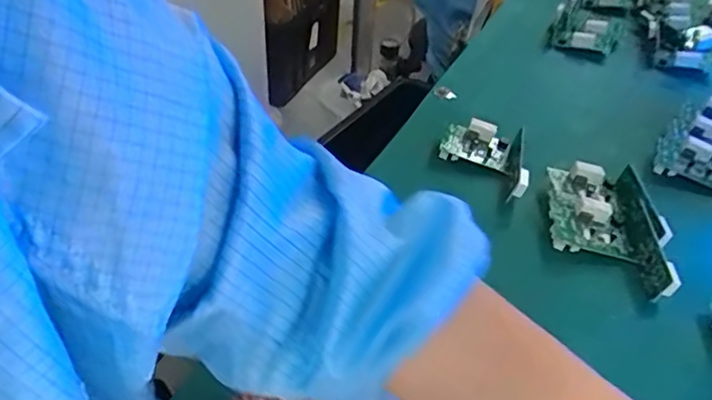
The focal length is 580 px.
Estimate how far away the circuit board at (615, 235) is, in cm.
55.7
